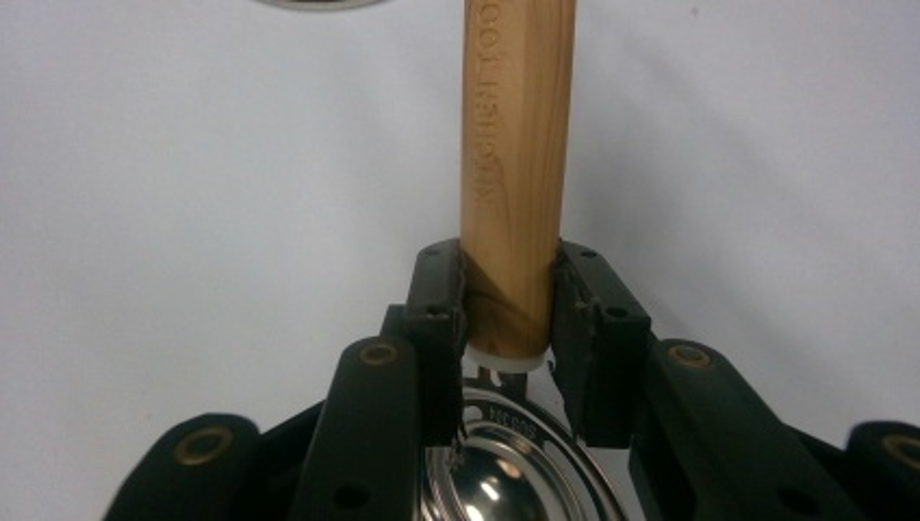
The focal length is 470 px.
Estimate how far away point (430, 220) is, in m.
0.17
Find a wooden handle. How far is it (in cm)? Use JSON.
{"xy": [519, 29], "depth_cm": 8.3}
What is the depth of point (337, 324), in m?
0.16
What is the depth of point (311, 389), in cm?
16.1
